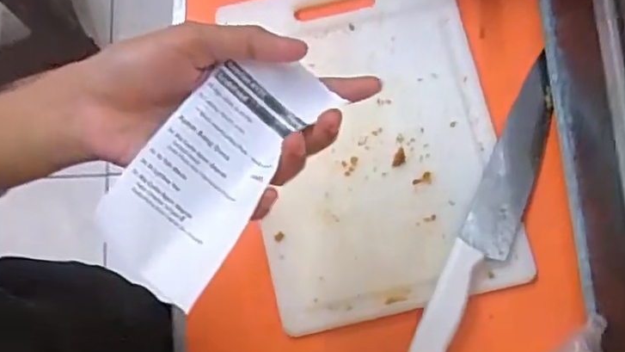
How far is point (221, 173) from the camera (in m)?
0.300
